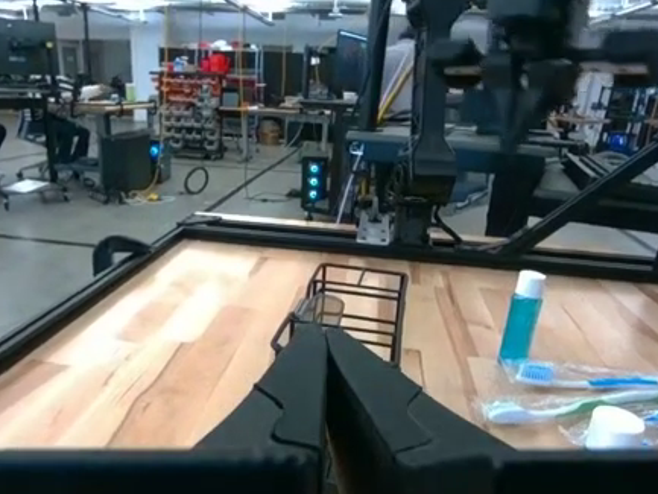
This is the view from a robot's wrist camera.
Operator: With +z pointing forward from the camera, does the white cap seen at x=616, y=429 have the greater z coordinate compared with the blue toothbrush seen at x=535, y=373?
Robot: No
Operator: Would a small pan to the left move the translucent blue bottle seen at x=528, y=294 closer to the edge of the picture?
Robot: Yes
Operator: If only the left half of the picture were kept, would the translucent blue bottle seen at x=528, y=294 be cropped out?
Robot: Yes
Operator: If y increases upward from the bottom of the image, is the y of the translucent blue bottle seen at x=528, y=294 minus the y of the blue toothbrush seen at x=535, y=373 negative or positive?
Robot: Positive
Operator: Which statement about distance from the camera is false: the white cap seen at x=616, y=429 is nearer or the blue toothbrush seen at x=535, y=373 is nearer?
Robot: The blue toothbrush is nearer
